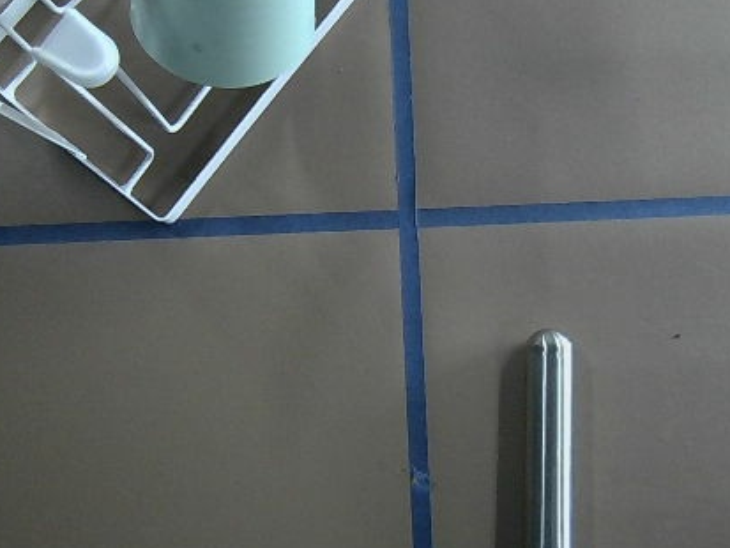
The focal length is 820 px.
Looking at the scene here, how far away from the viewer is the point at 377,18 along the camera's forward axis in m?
0.430

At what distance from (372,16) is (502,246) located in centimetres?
13.7

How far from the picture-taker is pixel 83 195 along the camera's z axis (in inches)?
16.84

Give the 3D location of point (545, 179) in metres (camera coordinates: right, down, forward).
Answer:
(0.093, -0.049, 0.424)

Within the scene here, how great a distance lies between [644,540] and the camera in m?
0.411

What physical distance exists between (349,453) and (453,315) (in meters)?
0.088

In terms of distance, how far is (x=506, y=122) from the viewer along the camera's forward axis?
0.426 m

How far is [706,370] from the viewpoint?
1.364ft

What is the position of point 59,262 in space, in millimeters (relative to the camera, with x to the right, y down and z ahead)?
(-155, -6, 426)

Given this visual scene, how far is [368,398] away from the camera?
41.9 cm

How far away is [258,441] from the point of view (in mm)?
418

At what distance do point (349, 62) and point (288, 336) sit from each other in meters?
0.145

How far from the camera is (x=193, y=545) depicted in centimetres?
41.6

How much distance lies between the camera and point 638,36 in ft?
1.401

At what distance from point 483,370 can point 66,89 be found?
0.257 metres

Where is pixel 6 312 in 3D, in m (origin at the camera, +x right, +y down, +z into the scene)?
(-0.182, 0.019, 0.425)

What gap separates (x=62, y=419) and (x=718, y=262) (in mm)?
345
